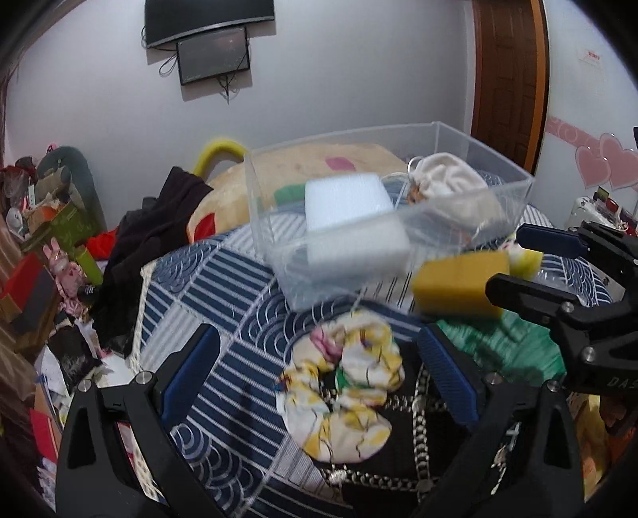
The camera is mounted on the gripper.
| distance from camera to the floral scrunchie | 11 centimeters |
